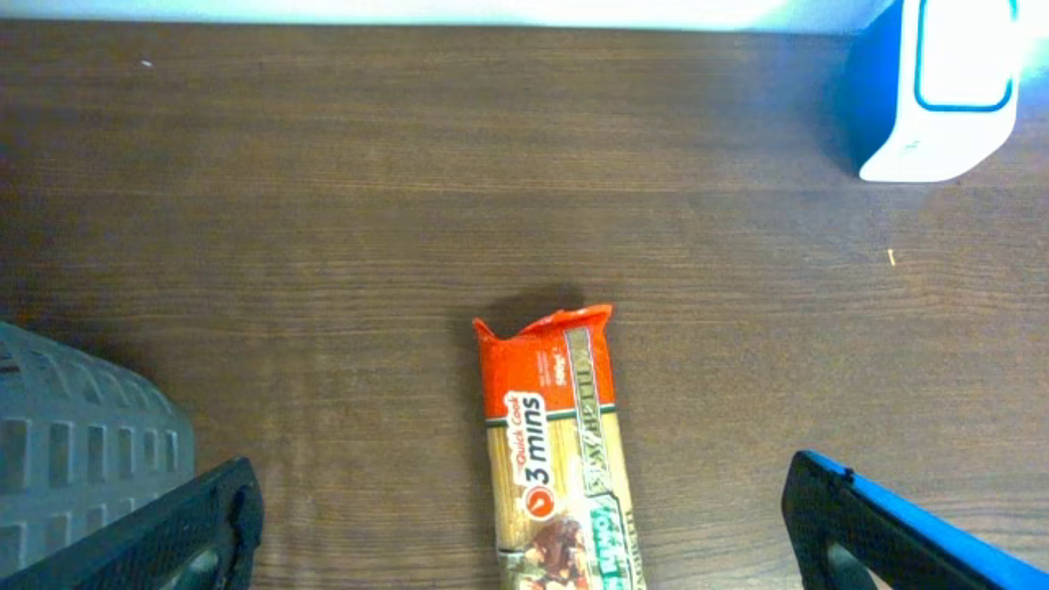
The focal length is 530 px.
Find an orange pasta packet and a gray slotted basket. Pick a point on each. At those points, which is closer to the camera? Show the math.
Orange pasta packet: pixel (566, 533), depth: about 31.2 cm
Gray slotted basket: pixel (95, 435), depth: about 23.2 cm
Comparison: 23.2 < 31.2
Closer to the camera: gray slotted basket
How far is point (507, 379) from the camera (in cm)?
33.3
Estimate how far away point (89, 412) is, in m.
0.229
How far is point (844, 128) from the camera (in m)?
0.439
